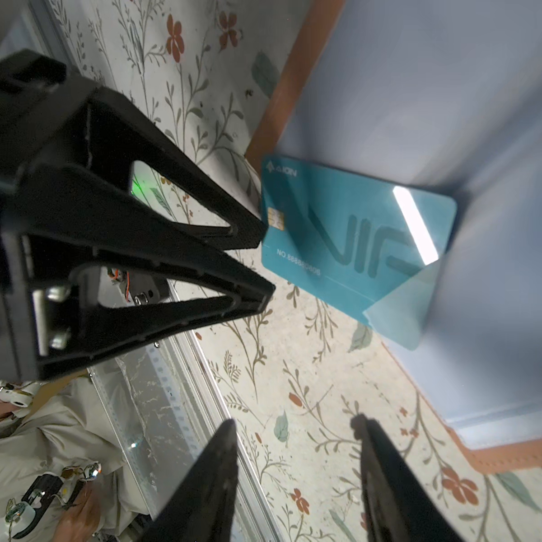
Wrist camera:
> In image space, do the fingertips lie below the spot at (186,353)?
Yes.
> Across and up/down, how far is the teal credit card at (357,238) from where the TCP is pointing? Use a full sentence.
0.020 meters to the right and 0.043 meters up should do it.
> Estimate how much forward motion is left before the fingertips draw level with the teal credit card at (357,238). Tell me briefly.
0.050 meters from the fingertips.
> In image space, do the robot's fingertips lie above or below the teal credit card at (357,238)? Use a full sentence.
The robot's fingertips appear below the teal credit card at (357,238) in the 2D image.
